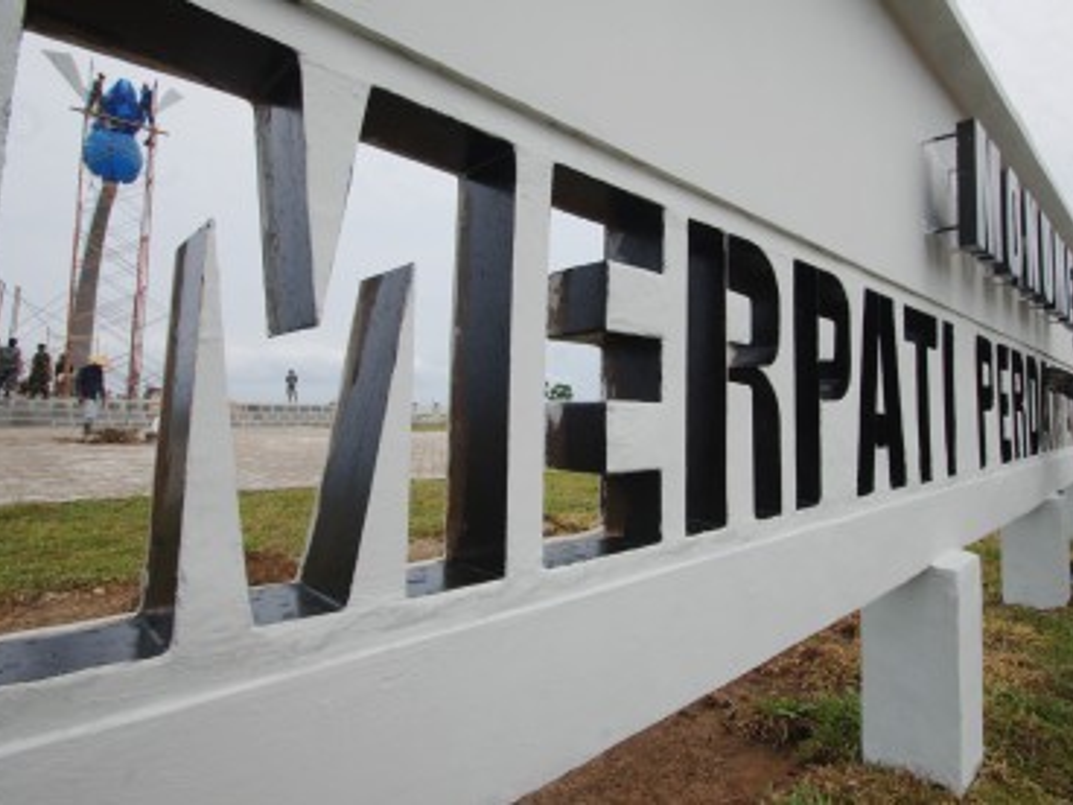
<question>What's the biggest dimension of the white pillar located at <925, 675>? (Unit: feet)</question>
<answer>2 feet.</answer>
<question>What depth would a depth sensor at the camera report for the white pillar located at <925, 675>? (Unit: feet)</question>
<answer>The camera is 7 feet from the white pillar located at <925, 675>.</answer>
